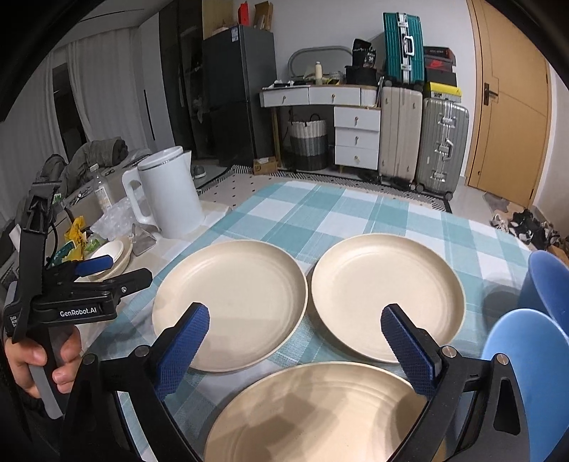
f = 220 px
What distance is the white kettle at (167, 192) from the camera at (m)? Digits only.
=> 0.523
How far does the spot at pixel (366, 338) lie from the point of view of this shot (m)? Digits only.
=> 0.226
How far off is the spot at pixel (373, 183) from whoever took this picture (m)? Digits only.
=> 1.741
Give me the depth of the spot at pixel (350, 84). Answer in m. Digits only.
=> 1.409
